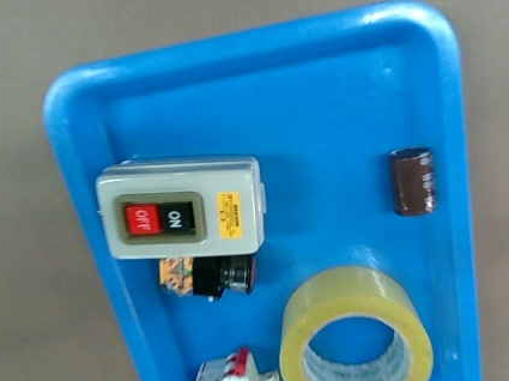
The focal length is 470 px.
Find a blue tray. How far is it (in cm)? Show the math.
Location: (315, 96)
Edge pixels: (88, 242), (469, 213)
Size in the image = sqrt((469 - 88)**2 + (242 - 213)**2) = 382 px
Actual size ~ 26.3 cm
Distance = focal length * actual size / size in the image = 470 * 26.3 / 382 = 32.4 cm
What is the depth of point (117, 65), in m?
0.281
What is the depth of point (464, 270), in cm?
33.6
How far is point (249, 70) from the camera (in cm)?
30.5
